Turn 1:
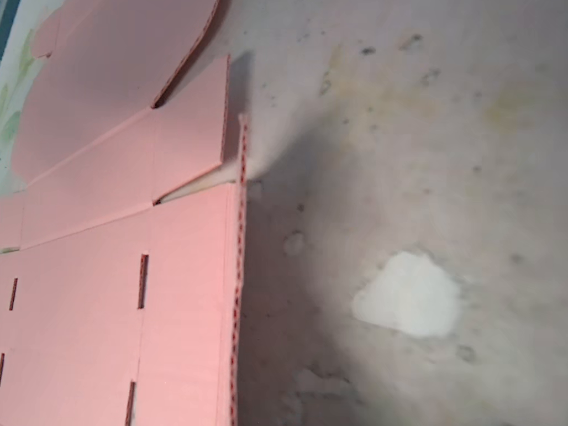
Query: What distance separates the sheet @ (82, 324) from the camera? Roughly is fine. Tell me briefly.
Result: The camera is 15 centimetres from the sheet @ (82, 324).
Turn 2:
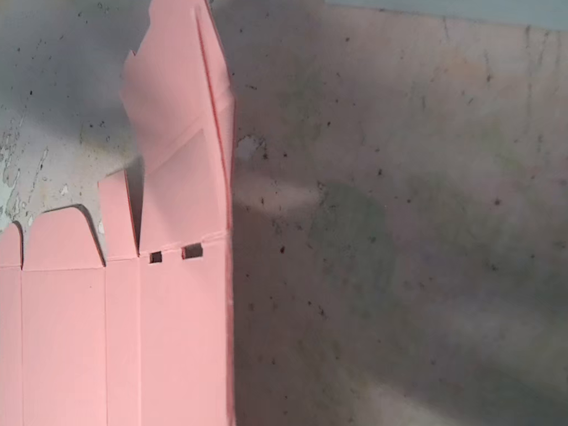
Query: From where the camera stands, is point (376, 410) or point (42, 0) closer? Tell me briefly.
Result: Point (376, 410) is closest.
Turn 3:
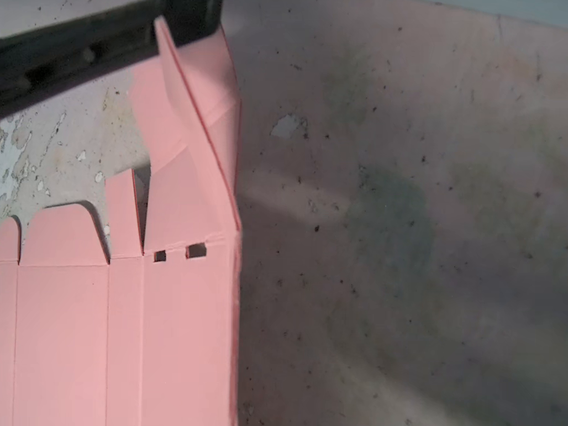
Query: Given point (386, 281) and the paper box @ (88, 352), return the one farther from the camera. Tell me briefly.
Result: The paper box @ (88, 352) is more distant.
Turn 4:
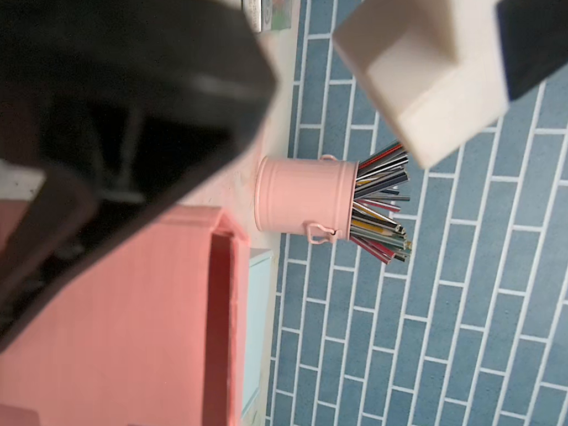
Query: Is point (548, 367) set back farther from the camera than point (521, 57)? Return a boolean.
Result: true
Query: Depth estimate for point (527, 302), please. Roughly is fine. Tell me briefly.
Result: Maybe 63 centimetres.
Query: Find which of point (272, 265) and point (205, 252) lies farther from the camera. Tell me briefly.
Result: Point (272, 265) is more distant.
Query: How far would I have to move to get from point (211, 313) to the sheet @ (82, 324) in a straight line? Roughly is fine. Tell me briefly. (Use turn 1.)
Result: Roughly 8 centimetres.
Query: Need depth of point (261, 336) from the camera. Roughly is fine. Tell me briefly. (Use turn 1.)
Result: 10 centimetres.
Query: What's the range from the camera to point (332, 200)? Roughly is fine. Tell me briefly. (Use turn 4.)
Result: 46 centimetres or so.
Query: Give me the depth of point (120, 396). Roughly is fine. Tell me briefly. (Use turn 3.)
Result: Around 18 centimetres.
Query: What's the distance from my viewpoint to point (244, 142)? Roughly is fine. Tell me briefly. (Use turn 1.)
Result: Roughly 12 centimetres.
